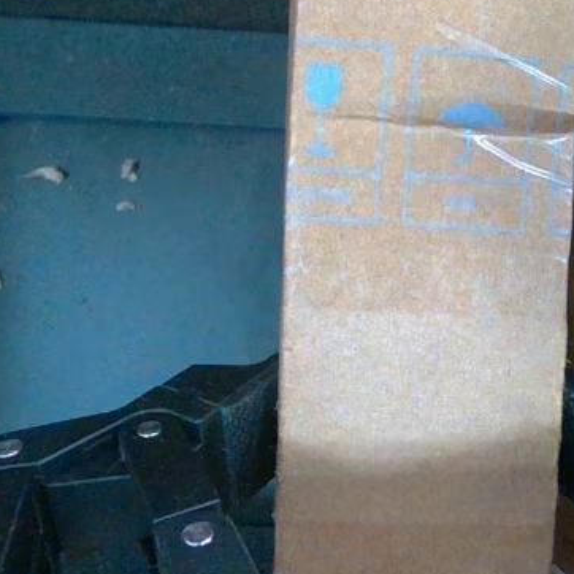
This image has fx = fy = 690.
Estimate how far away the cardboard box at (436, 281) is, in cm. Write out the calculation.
Actual size ~ 5.0 cm
Opposite edges: (284, 275), (567, 288)
Apparent size = sqrt((567 - 284)**2 + (288 - 275)**2) = 283 px
Distance from the camera = focal length * actual size / apparent size = 690 * 5.0 / 283 = 12.2 cm
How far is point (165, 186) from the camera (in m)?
0.314
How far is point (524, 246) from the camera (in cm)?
12.1
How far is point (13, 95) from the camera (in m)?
0.292
